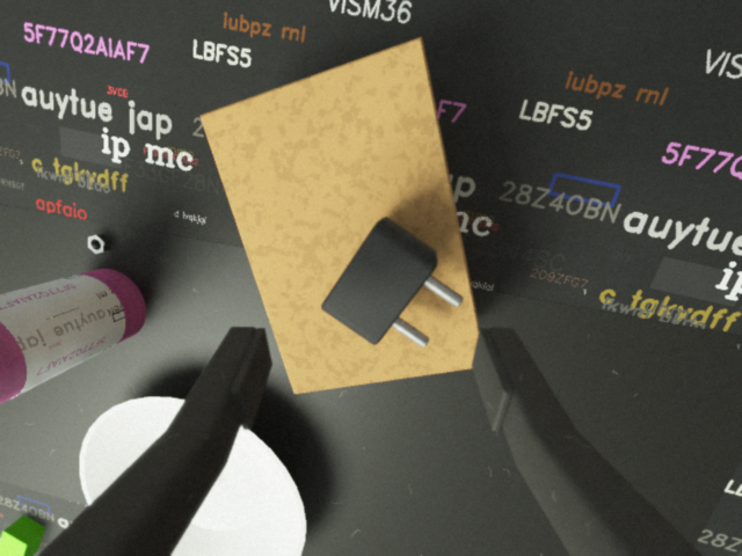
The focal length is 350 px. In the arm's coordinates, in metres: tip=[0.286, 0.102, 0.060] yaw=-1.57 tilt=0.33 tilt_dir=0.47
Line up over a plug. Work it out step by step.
Plug: at (385, 284)
Spot straight below the gripper: (382, 315)
Gap right in the picture ≈ 0.000 m
Gap up in the picture ≈ 0.010 m
Picture right, in the arm's axes = (cos(yaw), sin(yaw)) = (cos(-1.57), sin(-1.57)) = (0.001, -1.000)
Picture up, in the arm's axes = (-sin(yaw), cos(yaw)) = (1.000, 0.001)
Move = gap right · picture right + gap up · picture up = 0.000 · (0.001, -1.000) + 0.010 · (1.000, 0.001) = (0.010, 0.000) m
New position = tip + move = (0.286, 0.102) + (0.010, 0.000) = (0.296, 0.102) m
Length of the move = √(0.010² + 0.000²) = 0.010 m
Lined up before moving (within 0.02 m)? 0.010 < 0.02, so yes
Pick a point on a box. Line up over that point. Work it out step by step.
Box: at (326, 200)
Spot straight below the gripper: (382, 315)
Gap right in the picture ≈ -0.024 m
Gap up in the picture ≈ 0.035 m
Picture right, in the arm's axes = (cos(yaw), sin(yaw)) = (cos(-1.57), sin(-1.57)) = (0.001, -1.000)
Picture up, in the arm's axes = (-sin(yaw), cos(yaw)) = (1.000, 0.001)
Move = gap right · picture right + gap up · picture up = -0.024 · (0.001, -1.000) + 0.035 · (1.000, 0.001) = (0.035, 0.024) m
New position = tip + move = (0.286, 0.102) + (0.035, 0.024) = (0.321, 0.126) m
Length of the move = √(0.035² + 0.024²) = 0.042 m
Lined up before moving (within 0.02 m)? 0.042 ≥ 0.02, so no
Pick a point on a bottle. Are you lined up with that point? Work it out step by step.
Bottle: at (64, 326)
Spot straight below the gripper: (382, 315)
Gap right in the picture ≈ -0.152 m
Gap up in the picture ≈ -0.023 m
Picture right, in the arm's axes = (cos(yaw), sin(yaw)) = (cos(-1.57), sin(-1.57)) = (0.001, -1.000)
Picture up, in the arm's axes = (-sin(yaw), cos(yaw)) = (1.000, 0.001)
Move = gap right · picture right + gap up · picture up = -0.152 · (0.001, -1.000) + (-0.023) · (1.000, 0.001) = (-0.023, 0.152) m
New position = tip + move = (0.286, 0.102) + (-0.023, 0.152) = (0.263, 0.254) m
Length of the move = √((-0.023)² + 0.152²) = 0.154 m
Lined up (within 0.02 m)? 0.154 ≥ 0.02, so no
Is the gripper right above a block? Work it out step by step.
Block: at (22, 538)
Spot straight below the gripper: (382, 315)
Gap right in the picture ≈ -0.283 m
Gap up in the picture ≈ -0.222 m
Picture right, in the arm's axes = (cos(yaw), sin(yaw)) = (cos(-1.57), sin(-1.57)) = (0.001, -1.000)
Picture up, in the arm's axes = (-sin(yaw), cos(yaw)) = (1.000, 0.001)
Move = gap right · picture right + gap up · picture up = -0.283 · (0.001, -1.000) + (-0.222) · (1.000, 0.001) = (-0.222, 0.283) m
New position = tip + move = (0.286, 0.102) + (-0.222, 0.283) = (0.064, 0.385) m
Length of the move = √((-0.222)² + 0.283²) = 0.360 m
Lined up (within 0.02 m)? 0.360 ≥ 0.02, so no
